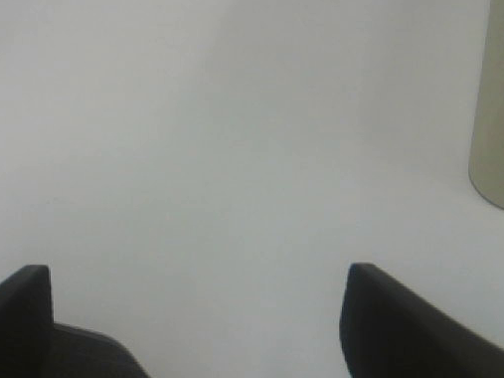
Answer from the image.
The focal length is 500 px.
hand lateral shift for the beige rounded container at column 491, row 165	22 cm right.
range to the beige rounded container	36 cm.
